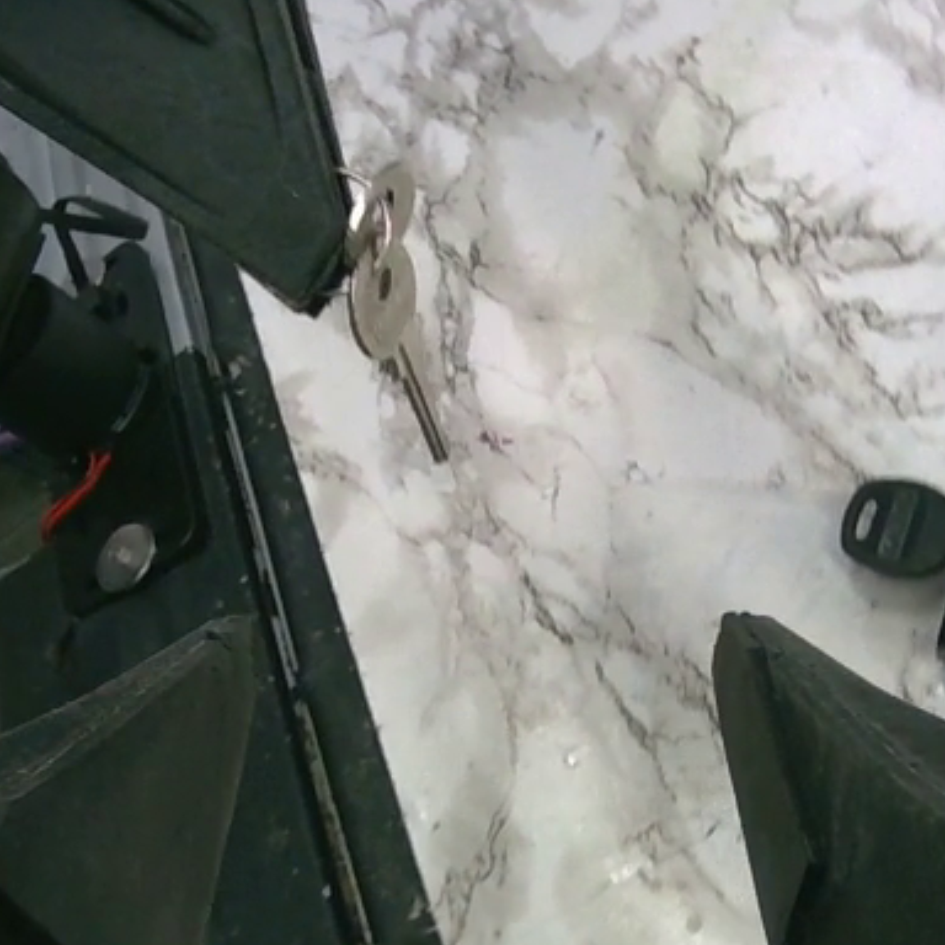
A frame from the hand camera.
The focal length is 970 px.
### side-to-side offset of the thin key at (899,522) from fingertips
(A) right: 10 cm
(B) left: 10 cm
(A) right: 10 cm

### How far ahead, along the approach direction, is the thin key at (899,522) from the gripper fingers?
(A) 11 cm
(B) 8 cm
(B) 8 cm

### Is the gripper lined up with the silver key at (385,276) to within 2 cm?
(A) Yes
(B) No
(B) No

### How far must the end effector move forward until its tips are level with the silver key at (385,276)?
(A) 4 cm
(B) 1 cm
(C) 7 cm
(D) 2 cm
(A) 4 cm

